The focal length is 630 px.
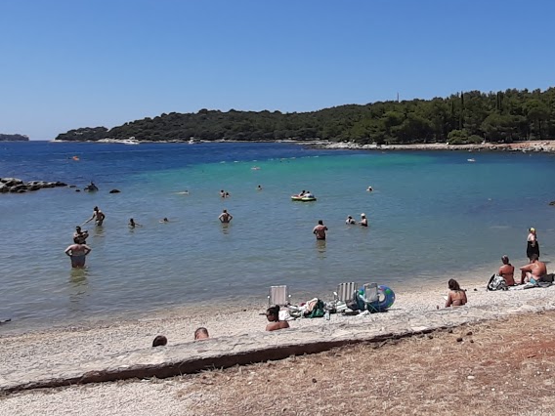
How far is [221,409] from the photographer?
705 cm

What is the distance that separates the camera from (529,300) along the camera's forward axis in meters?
9.95

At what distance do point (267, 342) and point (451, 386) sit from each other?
2.97 metres

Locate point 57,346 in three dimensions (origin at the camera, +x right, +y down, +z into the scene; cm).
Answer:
(-419, 269, 1452)

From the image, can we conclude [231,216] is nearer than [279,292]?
No

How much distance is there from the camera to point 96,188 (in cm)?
6374

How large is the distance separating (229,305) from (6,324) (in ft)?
17.4

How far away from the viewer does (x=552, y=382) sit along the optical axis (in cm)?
617

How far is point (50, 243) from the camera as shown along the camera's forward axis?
103 feet

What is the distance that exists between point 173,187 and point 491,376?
57.8m

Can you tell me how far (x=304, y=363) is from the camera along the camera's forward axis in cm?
830

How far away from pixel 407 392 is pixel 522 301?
428 centimetres

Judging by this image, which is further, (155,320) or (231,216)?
(231,216)

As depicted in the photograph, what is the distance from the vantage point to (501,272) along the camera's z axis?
15.6 meters

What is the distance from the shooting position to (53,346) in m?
14.6

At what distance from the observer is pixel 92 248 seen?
97.4 feet

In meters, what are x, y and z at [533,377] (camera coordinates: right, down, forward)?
(2.71, 1.79, 6.42)

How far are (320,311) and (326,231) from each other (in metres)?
14.2

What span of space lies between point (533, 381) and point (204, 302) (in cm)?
1317

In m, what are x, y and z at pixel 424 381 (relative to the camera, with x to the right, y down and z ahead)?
(1.64, 1.86, 6.86)
